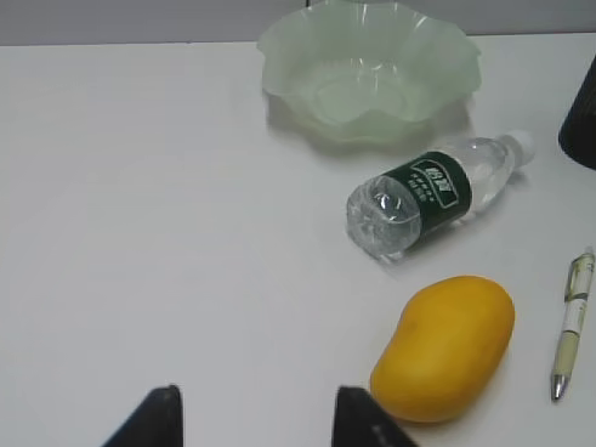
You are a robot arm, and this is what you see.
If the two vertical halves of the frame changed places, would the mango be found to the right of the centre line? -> No.
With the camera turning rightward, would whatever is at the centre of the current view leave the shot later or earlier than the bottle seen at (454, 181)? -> Earlier.
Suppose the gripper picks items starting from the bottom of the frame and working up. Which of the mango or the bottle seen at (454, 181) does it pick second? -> The bottle.
